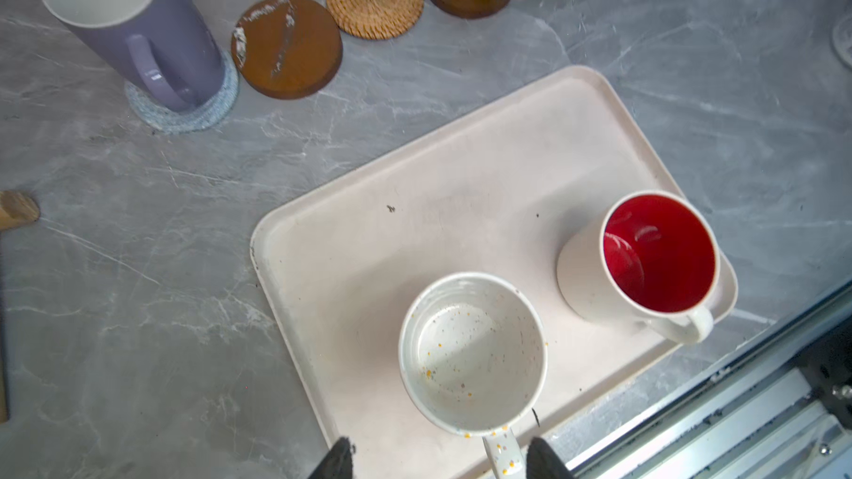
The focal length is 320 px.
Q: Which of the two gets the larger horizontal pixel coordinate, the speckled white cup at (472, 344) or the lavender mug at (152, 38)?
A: the speckled white cup
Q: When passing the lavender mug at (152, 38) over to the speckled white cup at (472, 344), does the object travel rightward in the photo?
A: yes
